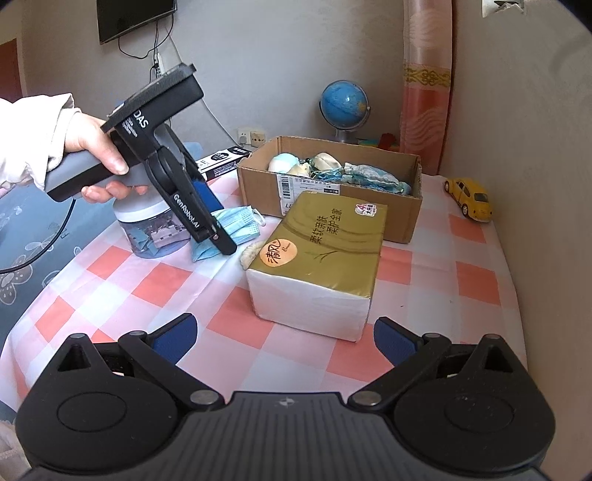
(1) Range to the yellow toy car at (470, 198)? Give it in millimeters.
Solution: That's 343mm.
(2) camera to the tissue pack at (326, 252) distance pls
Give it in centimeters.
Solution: Its depth is about 21.4cm.
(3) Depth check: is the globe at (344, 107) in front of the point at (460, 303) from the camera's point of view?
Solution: no
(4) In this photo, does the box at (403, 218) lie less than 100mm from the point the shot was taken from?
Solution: no
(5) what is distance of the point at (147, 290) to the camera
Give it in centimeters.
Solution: 27.5cm from the camera.
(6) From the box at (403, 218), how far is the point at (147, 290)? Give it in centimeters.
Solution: Around 29.6cm.
